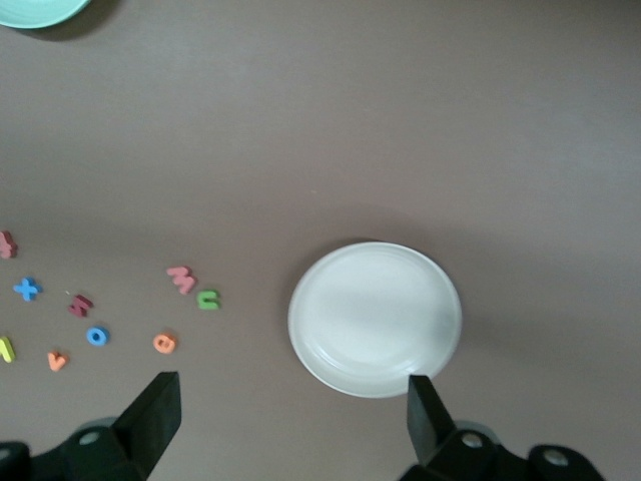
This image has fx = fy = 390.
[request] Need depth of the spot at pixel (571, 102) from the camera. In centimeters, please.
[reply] approx. 40.8 cm
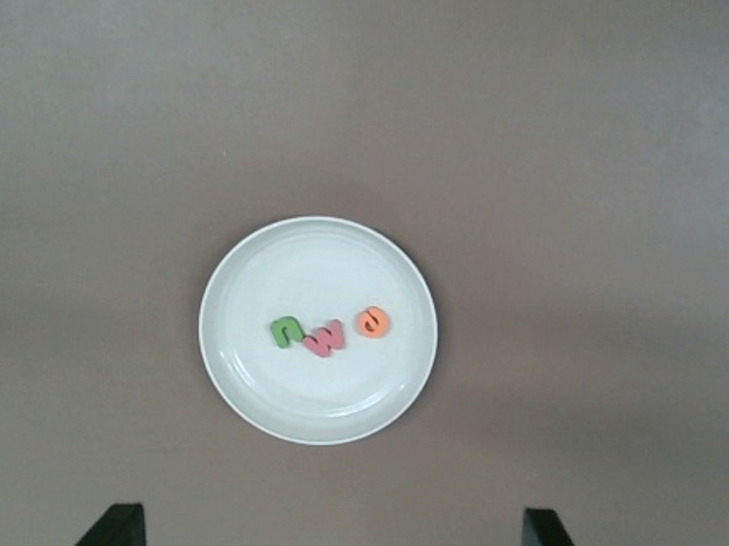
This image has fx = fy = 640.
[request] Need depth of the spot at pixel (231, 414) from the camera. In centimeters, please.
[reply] approx. 58.1 cm
